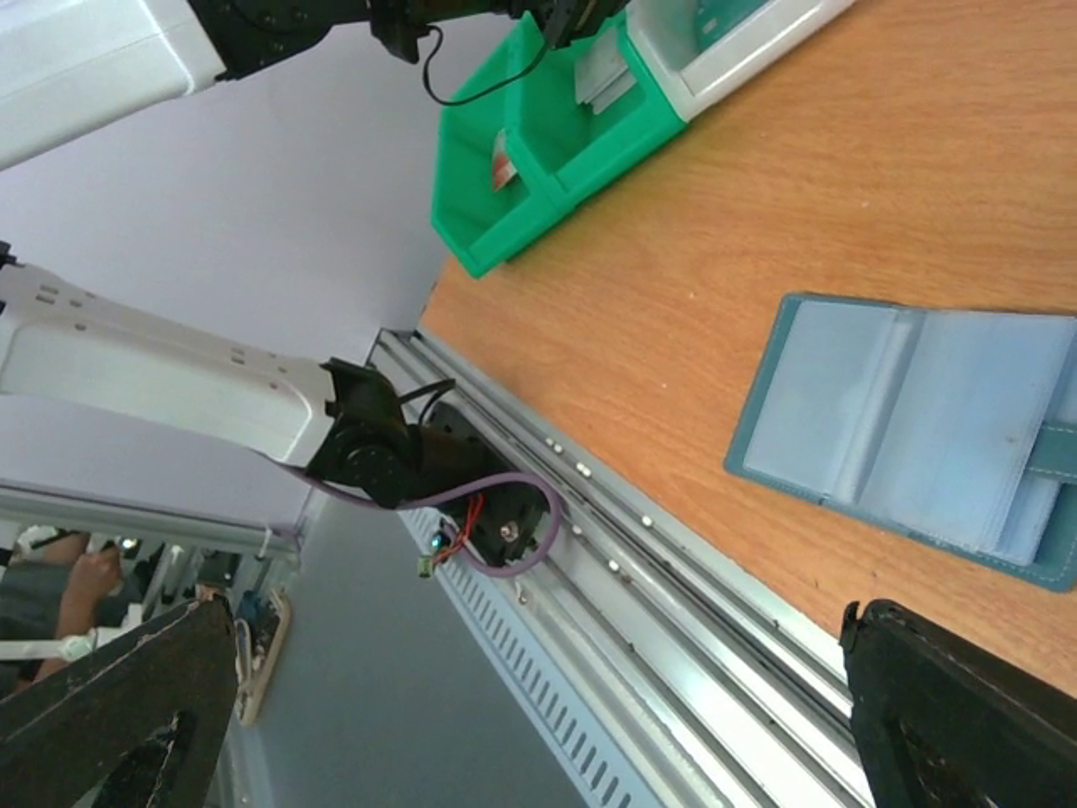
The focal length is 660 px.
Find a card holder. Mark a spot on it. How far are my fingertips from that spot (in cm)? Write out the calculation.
Where the fingertips would meet: pixel (538, 633), depth ≈ 9.5 cm
Card holder: pixel (921, 421), depth ≈ 28.7 cm
Forward = object depth − fingertip depth = 28.7 − 9.5 = 19.2 cm
Right of the fingertips ≈ 16.9 cm
Down from the fingertips ≈ -2.4 cm
Straight-line distance = √(forward² + right² + down²) = √(19.2² + 16.9² + (-2.4)²) = 25.7 cm
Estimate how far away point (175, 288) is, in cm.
68.0
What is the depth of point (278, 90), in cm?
65.3
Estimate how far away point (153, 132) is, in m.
0.62
